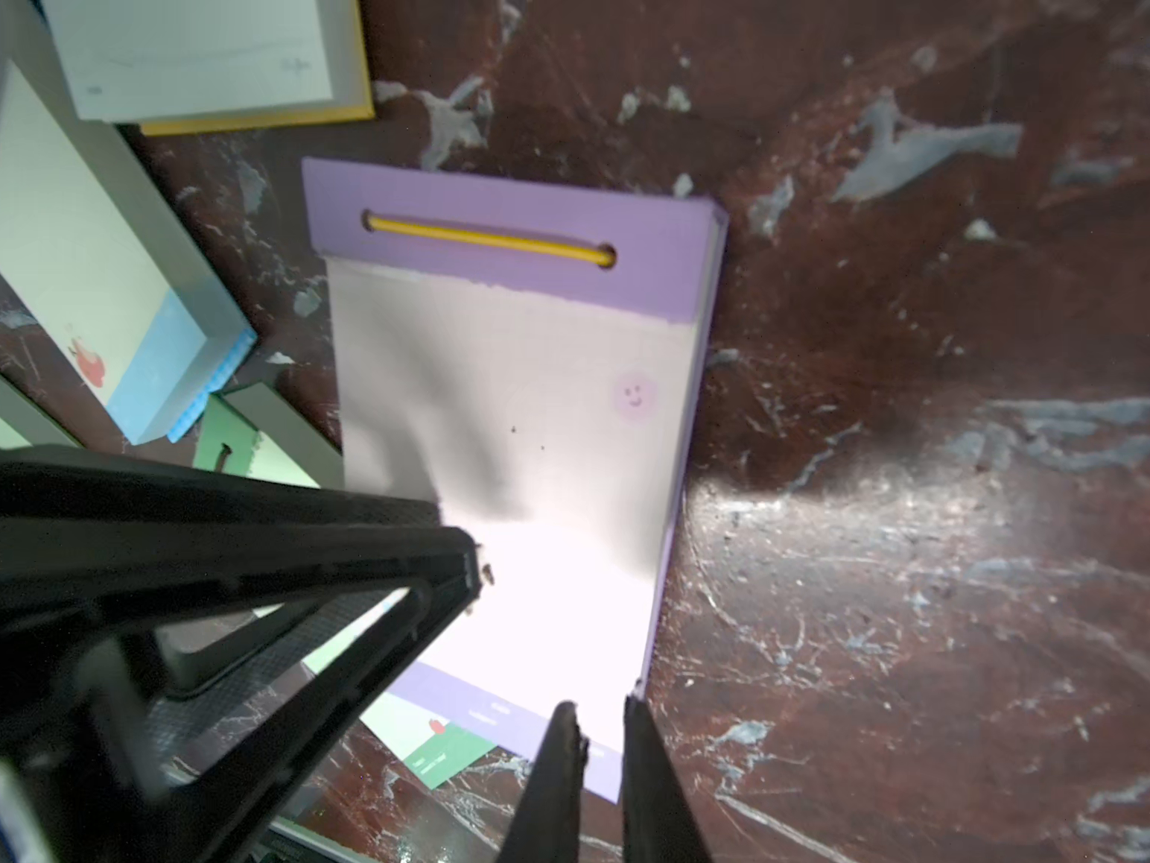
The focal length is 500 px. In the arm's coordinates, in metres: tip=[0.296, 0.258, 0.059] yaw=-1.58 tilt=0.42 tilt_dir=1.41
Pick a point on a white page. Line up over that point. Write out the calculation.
White page: at (493, 420)
Where the gripper would land: (648, 626)
Gap right in the picture ≈ -0.038 m
Gap up in the picture ≈ 0.042 m
Picture right, in the arm's axes = (cos(yaw), sin(yaw)) = (cos(-1.58), sin(-1.58)) = (-0.009, -1.000)
Picture up, in the arm's axes = (-sin(yaw), cos(yaw)) = (1.000, -0.009)
Move = gap right * picture right + gap up * picture up = -0.038 * (-0.009, -1.000) + 0.042 * (1.000, -0.009) = (0.042, 0.038) m
New position = tip + move = (0.296, 0.258) + (0.042, 0.038) = (0.338, 0.296) m
Length of the move = sqrt(0.042^2 + 0.038^2) = 0.057 m
Already lined up (within 0.02 m)? 0.057 >= 0.02, so no
